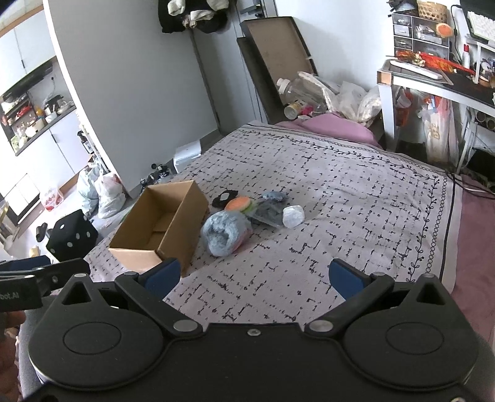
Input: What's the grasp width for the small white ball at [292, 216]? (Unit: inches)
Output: 1.8 inches
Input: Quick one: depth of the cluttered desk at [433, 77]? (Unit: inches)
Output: 15.0 inches
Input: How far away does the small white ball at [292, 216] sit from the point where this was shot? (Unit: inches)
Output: 17.4 inches
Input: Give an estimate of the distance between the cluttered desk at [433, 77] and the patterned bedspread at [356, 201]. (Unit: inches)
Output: 15.6 inches
